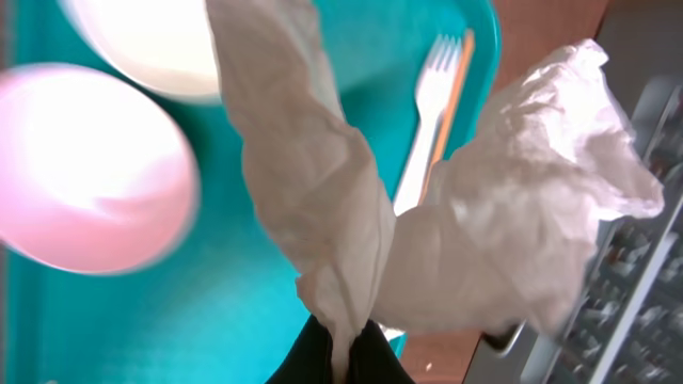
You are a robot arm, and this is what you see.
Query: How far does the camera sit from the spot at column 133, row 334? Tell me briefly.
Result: Maybe 274 mm.
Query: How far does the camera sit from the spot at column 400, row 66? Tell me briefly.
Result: Maybe 251 mm.
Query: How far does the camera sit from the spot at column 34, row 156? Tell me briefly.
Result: Maybe 213 mm.
